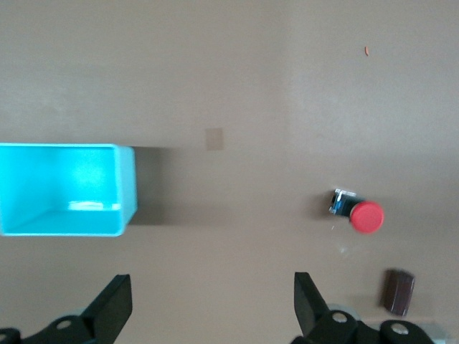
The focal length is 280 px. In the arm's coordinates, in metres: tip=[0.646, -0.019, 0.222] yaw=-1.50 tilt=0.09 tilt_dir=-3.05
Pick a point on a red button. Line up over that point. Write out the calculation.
Red button: at (367, 214)
Going straight down, the gripper lands at: (224, 190)
Error right in the image ≈ 0.172 m
Error up in the image ≈ -0.016 m
Image right, in the arm's axes = (cos(yaw), sin(yaw)) = (cos(-1.50), sin(-1.50)) = (0.071, -0.997)
Image up, in the arm's axes = (-sin(yaw), cos(yaw)) = (0.997, 0.071)
Move = error right × image right + error up × image up = 0.172 × (0.071, -0.997) + (-0.016) × (0.997, 0.071) = (-0.004, -0.173) m
Goal = tip + move = (0.646, -0.019) + (-0.004, -0.173) = (0.642, -0.192) m
Length of the move = √((-0.004)² + (-0.173)²) = 0.173 m
Lined up before the move (within 0.02 m)? 0.173 ≥ 0.02, so no
